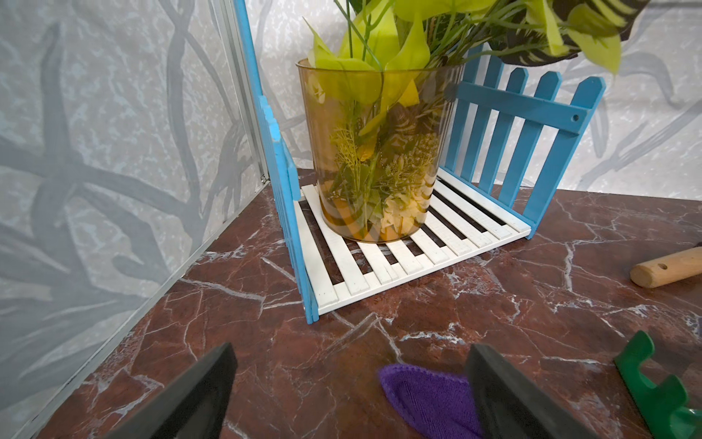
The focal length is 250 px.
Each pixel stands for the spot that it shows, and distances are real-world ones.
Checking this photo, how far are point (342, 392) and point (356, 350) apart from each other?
3.2cm

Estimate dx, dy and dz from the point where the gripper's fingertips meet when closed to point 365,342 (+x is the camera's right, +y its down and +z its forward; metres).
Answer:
(0.013, 0.051, 0.120)

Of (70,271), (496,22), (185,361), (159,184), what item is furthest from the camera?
(159,184)

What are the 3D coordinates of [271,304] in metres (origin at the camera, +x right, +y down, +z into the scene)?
(-0.078, 0.081, 0.246)

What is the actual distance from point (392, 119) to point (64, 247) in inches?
12.74

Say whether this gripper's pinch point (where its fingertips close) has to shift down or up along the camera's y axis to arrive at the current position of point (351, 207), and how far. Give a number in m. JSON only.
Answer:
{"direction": "up", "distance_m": 0.062}

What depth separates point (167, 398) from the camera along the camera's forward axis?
0.067 meters

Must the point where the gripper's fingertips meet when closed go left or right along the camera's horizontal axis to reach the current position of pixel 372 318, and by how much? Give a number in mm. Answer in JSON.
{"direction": "right", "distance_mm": 22}

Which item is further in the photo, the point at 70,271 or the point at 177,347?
the point at 70,271

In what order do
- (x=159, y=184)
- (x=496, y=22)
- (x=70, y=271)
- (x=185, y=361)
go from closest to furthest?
(x=496, y=22)
(x=185, y=361)
(x=70, y=271)
(x=159, y=184)

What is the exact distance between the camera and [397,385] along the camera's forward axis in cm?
18.0

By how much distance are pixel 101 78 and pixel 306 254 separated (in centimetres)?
26.6

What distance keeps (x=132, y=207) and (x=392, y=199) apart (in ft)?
0.984

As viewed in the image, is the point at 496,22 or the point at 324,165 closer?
the point at 496,22

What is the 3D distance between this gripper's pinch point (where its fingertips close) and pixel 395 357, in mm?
130

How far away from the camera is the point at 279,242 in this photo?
1.041 feet

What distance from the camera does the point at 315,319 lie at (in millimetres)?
228

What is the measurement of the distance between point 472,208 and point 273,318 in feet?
0.912

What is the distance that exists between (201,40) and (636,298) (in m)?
0.601

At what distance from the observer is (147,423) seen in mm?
60

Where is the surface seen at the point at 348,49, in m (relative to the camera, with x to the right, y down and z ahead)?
(-0.001, -0.118, 0.185)

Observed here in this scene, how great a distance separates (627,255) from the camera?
0.286 meters

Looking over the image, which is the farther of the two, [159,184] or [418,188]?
[159,184]

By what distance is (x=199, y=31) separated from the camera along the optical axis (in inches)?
13.74

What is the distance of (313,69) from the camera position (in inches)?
7.69

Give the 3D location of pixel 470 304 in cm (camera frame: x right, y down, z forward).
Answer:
(11.9, 7.9, 24.2)

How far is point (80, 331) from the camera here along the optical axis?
0.248 m
